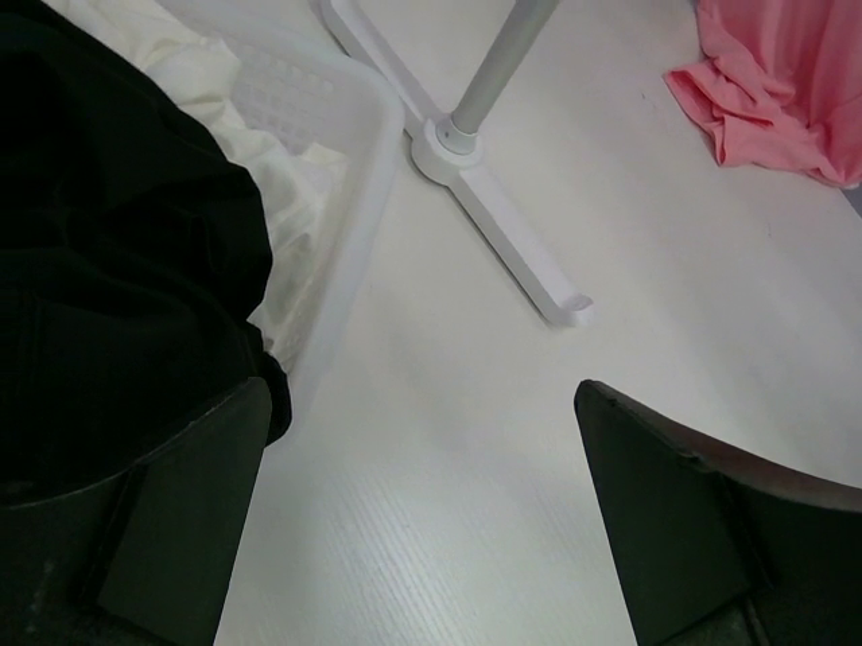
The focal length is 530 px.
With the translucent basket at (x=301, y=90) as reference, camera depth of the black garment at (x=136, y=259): closer.
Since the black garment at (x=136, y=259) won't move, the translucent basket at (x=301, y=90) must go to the left in the image to meet it.
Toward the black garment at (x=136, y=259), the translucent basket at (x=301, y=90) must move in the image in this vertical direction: down.
